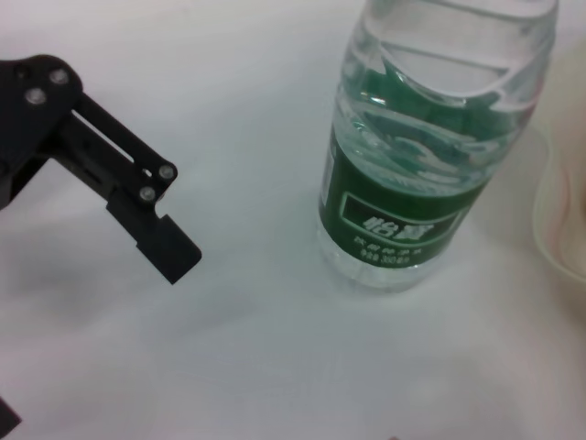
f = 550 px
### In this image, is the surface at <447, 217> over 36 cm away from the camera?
no

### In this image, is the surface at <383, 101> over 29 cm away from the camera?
no

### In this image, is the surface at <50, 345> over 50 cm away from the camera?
no

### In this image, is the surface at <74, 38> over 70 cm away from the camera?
no

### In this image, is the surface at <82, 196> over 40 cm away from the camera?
no

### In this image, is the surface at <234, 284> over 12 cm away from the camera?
yes

